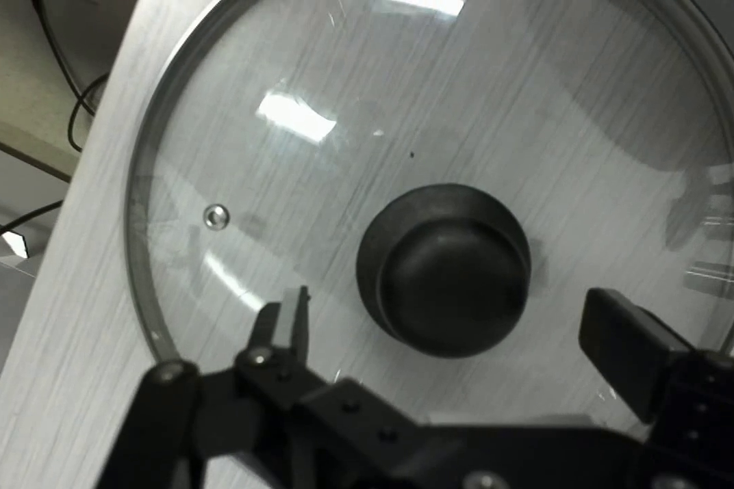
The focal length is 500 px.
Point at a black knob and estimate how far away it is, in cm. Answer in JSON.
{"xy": [444, 257], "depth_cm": 14.8}
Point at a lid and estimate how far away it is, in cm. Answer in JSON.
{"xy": [400, 148], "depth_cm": 19.7}
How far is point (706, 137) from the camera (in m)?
0.189
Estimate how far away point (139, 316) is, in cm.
20.8
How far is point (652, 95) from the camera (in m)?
0.187
